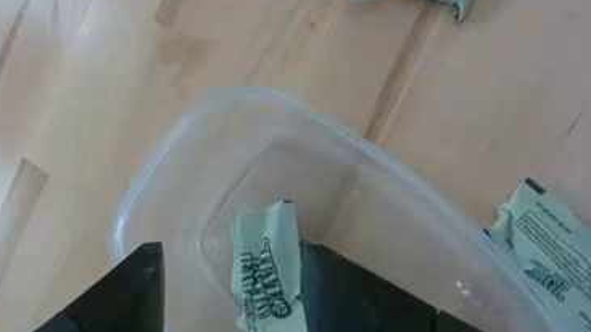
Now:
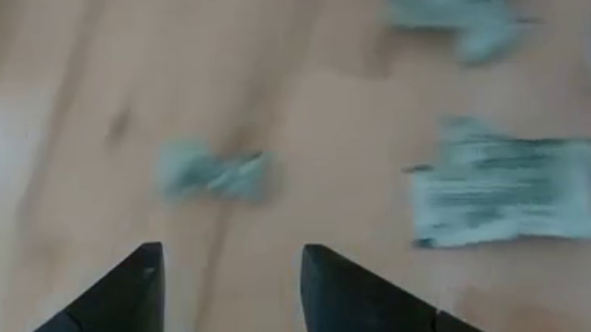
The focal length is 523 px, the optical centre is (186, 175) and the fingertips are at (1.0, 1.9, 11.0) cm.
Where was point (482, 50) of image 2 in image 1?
out of view
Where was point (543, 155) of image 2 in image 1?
out of view
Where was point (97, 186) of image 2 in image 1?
out of view
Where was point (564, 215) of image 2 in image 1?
out of view
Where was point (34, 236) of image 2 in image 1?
[168, 39]
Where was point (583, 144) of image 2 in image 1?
out of view
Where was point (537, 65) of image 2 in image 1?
out of view
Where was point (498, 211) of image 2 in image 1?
out of view
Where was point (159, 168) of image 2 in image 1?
out of view
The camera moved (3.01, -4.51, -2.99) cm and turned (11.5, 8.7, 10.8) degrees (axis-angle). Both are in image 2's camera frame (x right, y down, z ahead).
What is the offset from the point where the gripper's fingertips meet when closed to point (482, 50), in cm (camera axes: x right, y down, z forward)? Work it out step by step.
Same point in image 1: out of view, so can't triangulate
Depth ≈ 21.0 cm
Right of the camera = (x − centre x) × depth ÷ focal length = (482 − 186) × 21.0 ÷ 523 = 11.9 cm
Down from the camera = (y − centre y) × depth ÷ focal length = (50 − 175) × 21.0 ÷ 523 = -5.0 cm
Offset = (right, down, depth) − fingertips = (11.9, -5.0, 21.0) − (1.0, 1.9, 11.0) = (10.9, -6.9, 10.0) cm
Would closing now pinch that exact spot? no
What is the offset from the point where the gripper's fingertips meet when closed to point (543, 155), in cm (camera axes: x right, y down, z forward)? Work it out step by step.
Same point in image 1: out of view, so can't triangulate
Depth ≈ 19.3 cm
Right of the camera = (x − centre x) × depth ÷ focal length = (543 − 186) × 19.3 ÷ 523 = 13.2 cm
Down from the camera = (y − centre y) × depth ÷ focal length = (155 − 175) × 19.3 ÷ 523 = -0.7 cm
Offset = (right, down, depth) − fingertips = (13.2, -0.7, 19.3) − (1.0, 1.9, 11.0) = (12.2, -2.6, 8.3) cm
Would closing now pinch that exact spot? no
